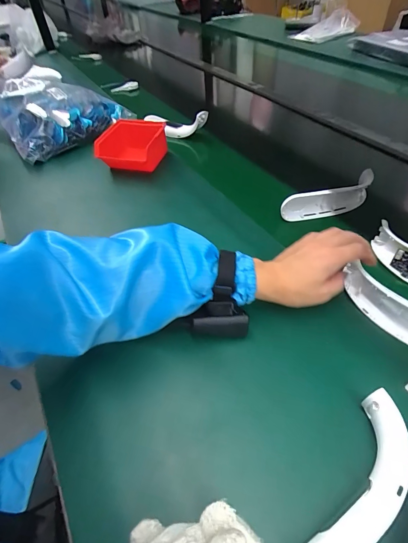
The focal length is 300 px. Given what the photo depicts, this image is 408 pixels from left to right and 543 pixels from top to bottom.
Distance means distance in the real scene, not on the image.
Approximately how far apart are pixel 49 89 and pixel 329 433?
0.931 metres

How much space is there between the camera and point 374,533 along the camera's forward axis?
0.705 ft

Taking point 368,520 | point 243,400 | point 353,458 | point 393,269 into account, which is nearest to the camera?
point 368,520

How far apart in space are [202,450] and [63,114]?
79.2 cm

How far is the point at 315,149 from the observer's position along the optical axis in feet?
4.559

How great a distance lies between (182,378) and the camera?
35.4cm

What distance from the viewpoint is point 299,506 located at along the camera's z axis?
0.269 m

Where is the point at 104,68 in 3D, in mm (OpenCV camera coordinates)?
(-461, -938, 1387)

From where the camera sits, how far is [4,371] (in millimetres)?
1174

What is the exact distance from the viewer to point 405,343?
0.371 metres

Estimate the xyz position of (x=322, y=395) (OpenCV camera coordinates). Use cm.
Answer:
(13.0, 13.7, 33.0)

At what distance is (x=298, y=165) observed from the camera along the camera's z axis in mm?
1531

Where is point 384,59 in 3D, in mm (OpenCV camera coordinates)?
(673, -793, 1118)

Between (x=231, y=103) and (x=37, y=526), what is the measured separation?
9.220 ft

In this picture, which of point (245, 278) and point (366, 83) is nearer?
point (245, 278)

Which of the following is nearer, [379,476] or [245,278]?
[379,476]

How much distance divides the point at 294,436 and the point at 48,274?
0.293 m

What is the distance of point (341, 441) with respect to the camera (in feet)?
0.979

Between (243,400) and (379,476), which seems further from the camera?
(243,400)

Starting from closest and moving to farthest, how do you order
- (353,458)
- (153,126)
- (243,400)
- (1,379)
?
(353,458), (243,400), (153,126), (1,379)

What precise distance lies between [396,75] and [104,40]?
1529 millimetres

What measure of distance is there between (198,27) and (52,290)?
7.913 feet

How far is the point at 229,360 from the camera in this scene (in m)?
0.362
